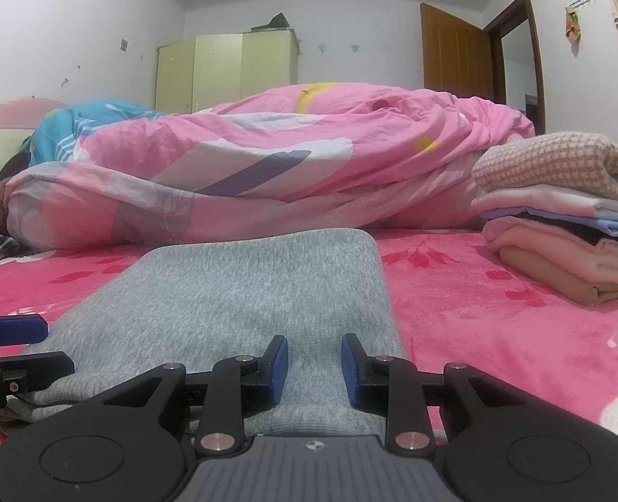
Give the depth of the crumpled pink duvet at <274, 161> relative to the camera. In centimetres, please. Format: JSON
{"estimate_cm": 51.7}
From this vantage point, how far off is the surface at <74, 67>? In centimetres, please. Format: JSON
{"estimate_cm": 135.2}
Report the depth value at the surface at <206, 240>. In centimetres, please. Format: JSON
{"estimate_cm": 55.8}
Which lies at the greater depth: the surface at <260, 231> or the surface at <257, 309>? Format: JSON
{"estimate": "surface at <260, 231>"}
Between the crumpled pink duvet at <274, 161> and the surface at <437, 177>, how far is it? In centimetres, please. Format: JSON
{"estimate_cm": 35.3}
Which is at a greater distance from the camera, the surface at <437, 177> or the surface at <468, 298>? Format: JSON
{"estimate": "surface at <437, 177>"}
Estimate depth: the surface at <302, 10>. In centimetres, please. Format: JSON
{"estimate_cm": 251.2}
